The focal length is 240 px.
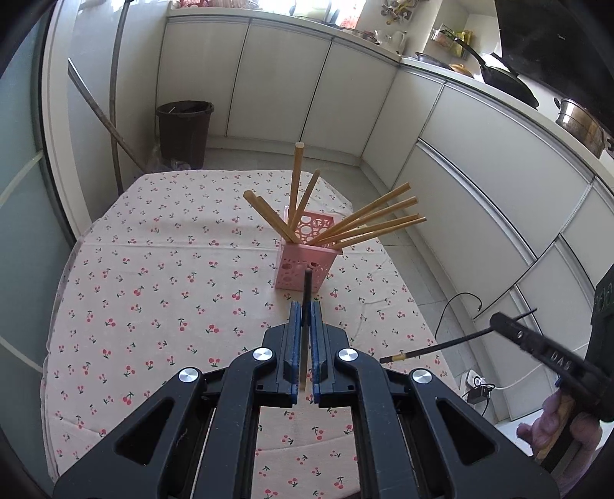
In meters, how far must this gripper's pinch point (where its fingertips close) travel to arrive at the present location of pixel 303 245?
0.163

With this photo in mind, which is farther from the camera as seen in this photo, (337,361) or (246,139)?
(246,139)

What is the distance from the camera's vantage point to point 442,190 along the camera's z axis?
81.0 cm

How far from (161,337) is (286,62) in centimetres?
117.6

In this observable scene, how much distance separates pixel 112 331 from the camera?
0.729ft

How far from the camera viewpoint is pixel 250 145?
117.3cm

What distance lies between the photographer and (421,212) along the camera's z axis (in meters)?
0.934

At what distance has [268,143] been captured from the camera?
1.191 metres

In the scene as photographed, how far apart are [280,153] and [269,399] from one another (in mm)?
1343

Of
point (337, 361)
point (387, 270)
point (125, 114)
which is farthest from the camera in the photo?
point (125, 114)

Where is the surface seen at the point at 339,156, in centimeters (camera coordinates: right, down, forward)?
(20.0, -57.0, 134.9)

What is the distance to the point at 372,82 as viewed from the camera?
3.277 feet

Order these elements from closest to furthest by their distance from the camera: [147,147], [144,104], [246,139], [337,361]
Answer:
[337,361]
[144,104]
[147,147]
[246,139]

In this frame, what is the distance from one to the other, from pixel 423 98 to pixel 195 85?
1.071 meters

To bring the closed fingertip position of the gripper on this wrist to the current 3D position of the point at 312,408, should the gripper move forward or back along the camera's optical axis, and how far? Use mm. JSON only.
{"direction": "forward", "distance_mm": 112}

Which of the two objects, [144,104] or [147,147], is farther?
[147,147]

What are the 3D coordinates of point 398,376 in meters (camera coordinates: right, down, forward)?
(0.032, 0.044, 0.070)

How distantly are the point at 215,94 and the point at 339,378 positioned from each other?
1.233 meters

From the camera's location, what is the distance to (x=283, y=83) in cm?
94.3

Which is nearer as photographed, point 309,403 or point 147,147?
point 309,403

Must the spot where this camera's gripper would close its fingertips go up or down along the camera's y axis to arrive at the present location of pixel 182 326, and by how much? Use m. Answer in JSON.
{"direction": "down", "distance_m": 0.064}

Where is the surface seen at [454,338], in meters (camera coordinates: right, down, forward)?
(0.541, 0.320, 0.701)

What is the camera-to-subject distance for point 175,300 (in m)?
0.289

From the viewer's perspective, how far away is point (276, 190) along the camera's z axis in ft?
1.714

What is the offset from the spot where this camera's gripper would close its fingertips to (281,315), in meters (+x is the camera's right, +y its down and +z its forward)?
(-0.035, 0.056, 0.195)

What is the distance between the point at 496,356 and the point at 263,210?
0.841 m

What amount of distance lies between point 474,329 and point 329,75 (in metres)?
1.290
